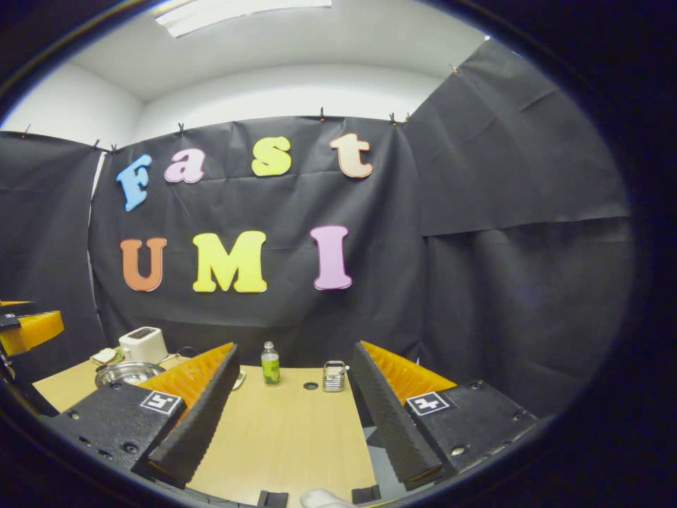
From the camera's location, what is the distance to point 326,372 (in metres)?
0.694

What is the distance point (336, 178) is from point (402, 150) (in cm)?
42.5

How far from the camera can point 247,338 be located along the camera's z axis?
917 millimetres

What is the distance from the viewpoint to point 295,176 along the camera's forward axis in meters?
1.030

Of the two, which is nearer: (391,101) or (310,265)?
(310,265)

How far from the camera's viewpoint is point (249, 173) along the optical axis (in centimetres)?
100.5

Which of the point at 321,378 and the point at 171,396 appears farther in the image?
the point at 321,378

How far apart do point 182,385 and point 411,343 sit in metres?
1.141

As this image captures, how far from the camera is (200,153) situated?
3.168ft

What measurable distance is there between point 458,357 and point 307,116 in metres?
1.509

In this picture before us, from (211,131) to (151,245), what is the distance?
809 millimetres

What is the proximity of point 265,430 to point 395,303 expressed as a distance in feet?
2.640

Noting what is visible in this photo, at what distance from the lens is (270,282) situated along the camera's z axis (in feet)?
3.193

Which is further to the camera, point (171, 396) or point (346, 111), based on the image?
point (346, 111)

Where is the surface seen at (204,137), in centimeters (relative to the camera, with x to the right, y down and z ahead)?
(-72.9, -78.3, 97.3)

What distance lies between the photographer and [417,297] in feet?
3.385

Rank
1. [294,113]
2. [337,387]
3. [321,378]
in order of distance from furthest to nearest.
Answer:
1. [294,113]
2. [321,378]
3. [337,387]

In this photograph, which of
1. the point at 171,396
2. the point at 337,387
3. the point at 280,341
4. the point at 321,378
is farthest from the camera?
the point at 280,341

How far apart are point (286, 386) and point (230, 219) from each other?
0.865 metres

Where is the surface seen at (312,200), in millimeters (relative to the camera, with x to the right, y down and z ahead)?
(-116, -279, 1017)

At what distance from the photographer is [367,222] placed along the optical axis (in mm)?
1018

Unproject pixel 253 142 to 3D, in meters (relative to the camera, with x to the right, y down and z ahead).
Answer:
(-0.423, -0.682, 1.016)

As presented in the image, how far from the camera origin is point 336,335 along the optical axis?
99.3 cm
